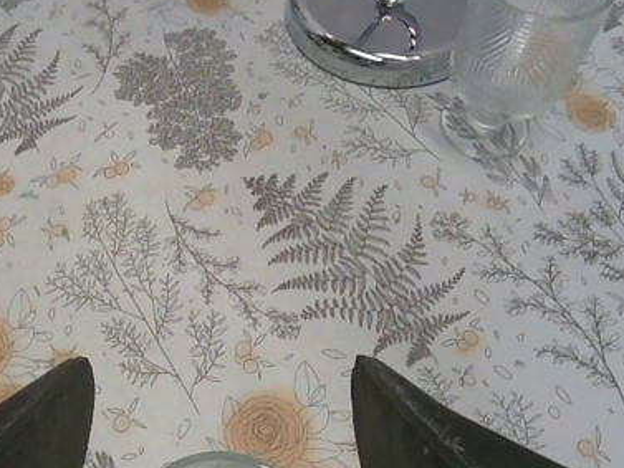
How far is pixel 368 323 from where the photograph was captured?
0.369 metres

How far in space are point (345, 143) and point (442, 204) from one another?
7.5cm

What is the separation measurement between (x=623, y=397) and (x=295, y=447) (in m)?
0.174

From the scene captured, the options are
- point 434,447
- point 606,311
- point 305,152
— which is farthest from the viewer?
point 305,152

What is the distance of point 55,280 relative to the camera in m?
0.372

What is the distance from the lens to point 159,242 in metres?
0.389

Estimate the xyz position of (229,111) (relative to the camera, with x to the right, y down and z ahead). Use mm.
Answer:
(-57, -83, 446)

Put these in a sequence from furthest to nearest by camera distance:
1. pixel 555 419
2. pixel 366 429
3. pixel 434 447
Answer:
pixel 555 419 > pixel 366 429 > pixel 434 447

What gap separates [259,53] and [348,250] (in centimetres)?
17.2

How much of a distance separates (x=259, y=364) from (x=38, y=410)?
25.4cm

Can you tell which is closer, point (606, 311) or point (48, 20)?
point (606, 311)

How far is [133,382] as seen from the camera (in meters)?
0.341

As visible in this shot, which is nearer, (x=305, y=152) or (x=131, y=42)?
(x=305, y=152)

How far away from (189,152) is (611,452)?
0.296 metres

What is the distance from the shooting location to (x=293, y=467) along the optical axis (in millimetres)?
324

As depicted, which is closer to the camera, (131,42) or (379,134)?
(379,134)

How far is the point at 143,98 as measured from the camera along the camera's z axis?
17.69 inches

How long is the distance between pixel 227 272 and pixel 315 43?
0.182m

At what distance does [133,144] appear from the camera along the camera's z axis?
16.84 inches

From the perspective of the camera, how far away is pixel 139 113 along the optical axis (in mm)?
442

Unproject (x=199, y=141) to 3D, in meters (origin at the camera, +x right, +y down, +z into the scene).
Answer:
(-0.075, -0.061, 0.431)

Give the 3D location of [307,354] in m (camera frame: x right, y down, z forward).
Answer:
(-0.003, 0.067, 0.357)

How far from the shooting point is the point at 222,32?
0.486 meters
